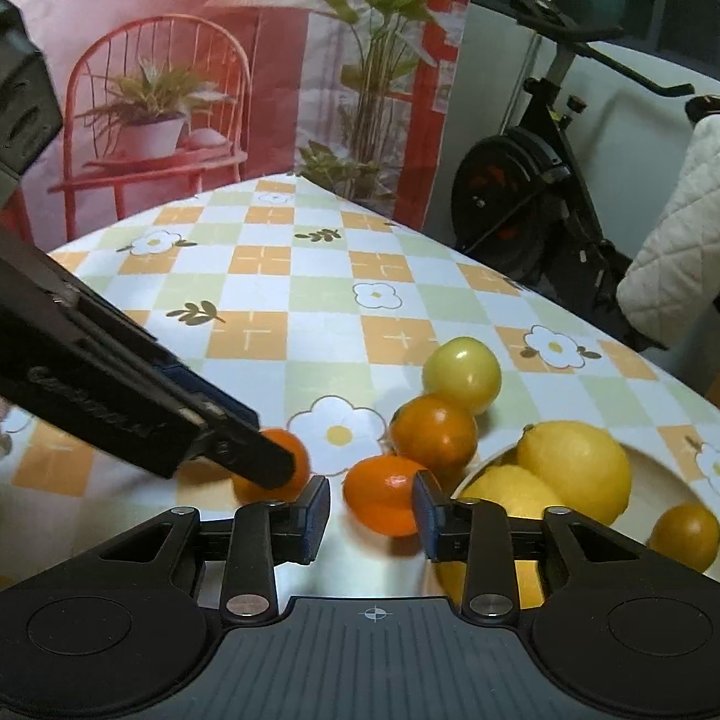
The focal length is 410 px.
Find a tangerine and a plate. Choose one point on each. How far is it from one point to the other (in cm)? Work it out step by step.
Tangerine: pixel (378, 483), depth ≈ 16.5 cm
Plate: pixel (658, 488), depth ≈ 19.9 cm
Difference in the image plane ≈ 17.1 cm
Depth difference = 19.9 − 16.5 = 3.4 cm
Distance = √(difference in the image plane² + depth difference²) = √(17.1² + 3.4²) = 17.4 cm
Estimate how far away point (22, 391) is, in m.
0.065
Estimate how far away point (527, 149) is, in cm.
94.3
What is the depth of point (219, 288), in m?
0.312
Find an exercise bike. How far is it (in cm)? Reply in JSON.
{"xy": [523, 213], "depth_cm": 103.1}
